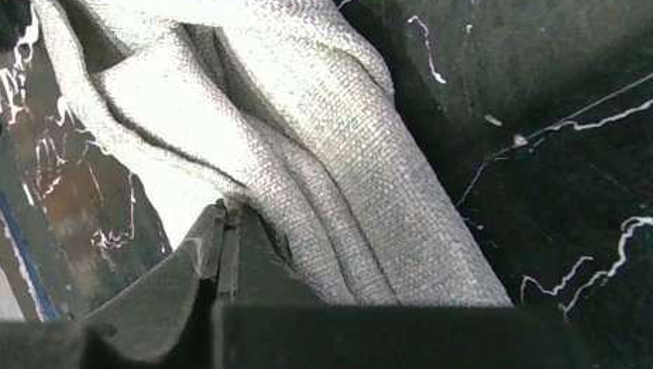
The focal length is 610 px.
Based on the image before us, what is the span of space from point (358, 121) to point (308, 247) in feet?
0.089

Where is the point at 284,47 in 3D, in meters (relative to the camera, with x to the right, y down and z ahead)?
(-0.008, -0.026, 0.113)

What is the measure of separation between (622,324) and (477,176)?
0.103ft

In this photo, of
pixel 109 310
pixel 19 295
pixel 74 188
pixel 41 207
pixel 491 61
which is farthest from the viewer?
pixel 19 295

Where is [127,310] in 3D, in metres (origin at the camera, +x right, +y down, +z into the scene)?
(-0.027, 0.017, 0.081)

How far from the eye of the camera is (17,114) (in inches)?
10.75

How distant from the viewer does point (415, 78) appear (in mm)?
112

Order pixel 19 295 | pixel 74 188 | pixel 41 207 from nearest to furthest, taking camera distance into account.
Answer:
pixel 74 188
pixel 41 207
pixel 19 295

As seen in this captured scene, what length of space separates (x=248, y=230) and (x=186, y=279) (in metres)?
0.028

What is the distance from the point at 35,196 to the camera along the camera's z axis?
0.296 m

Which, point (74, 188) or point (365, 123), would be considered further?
point (74, 188)

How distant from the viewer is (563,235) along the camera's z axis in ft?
0.338

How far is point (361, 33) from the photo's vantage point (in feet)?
0.384

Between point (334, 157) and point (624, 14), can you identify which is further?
point (334, 157)

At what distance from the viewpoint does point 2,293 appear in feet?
1.339

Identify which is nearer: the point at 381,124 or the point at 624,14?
the point at 624,14

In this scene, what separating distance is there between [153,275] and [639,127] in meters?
0.075

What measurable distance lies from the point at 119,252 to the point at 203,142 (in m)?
0.127

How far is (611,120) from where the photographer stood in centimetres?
9.2

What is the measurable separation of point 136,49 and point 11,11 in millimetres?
138

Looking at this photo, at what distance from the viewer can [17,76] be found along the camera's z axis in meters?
0.258

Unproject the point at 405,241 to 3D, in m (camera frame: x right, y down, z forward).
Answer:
(0.014, 0.010, 0.111)

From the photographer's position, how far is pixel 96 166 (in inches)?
8.86
